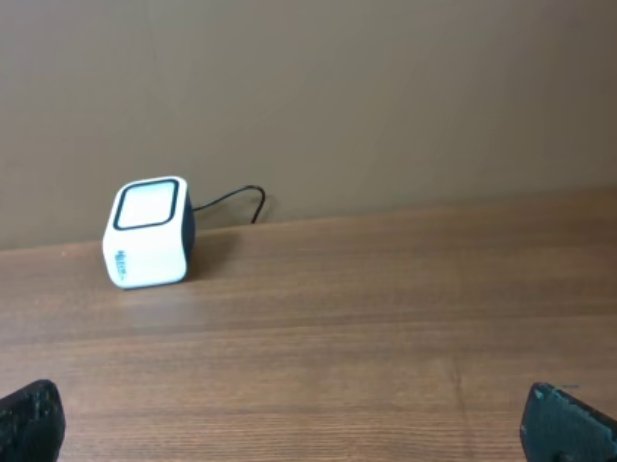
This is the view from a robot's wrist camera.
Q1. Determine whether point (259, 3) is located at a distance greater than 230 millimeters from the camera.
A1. Yep

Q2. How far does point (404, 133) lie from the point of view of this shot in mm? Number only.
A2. 606

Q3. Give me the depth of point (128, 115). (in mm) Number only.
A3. 611

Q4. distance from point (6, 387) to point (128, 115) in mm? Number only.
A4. 354

